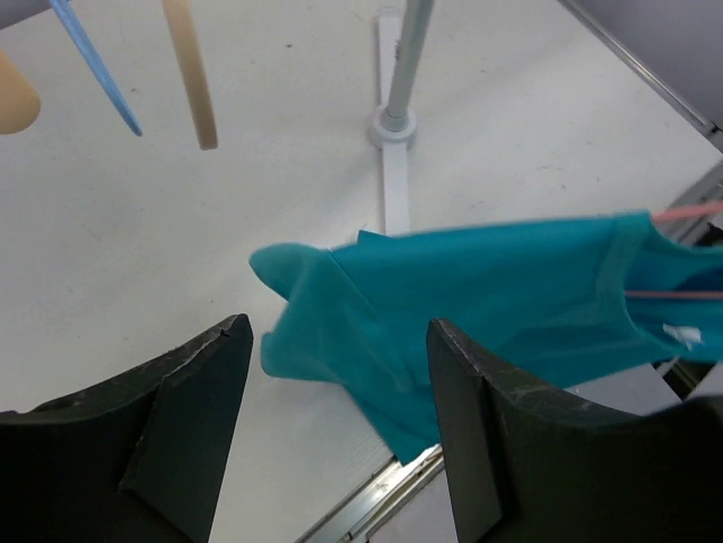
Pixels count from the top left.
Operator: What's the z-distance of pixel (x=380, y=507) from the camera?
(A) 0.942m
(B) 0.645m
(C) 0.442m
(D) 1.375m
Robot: C
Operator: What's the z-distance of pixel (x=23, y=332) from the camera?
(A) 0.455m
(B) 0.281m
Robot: A
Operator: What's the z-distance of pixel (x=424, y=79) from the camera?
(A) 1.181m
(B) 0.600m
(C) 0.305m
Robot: B
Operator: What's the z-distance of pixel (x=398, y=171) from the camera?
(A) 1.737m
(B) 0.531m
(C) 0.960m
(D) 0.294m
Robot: B
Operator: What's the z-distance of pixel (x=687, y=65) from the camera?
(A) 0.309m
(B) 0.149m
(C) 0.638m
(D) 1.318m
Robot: C
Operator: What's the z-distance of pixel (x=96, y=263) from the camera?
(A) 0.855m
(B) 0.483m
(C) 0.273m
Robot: B
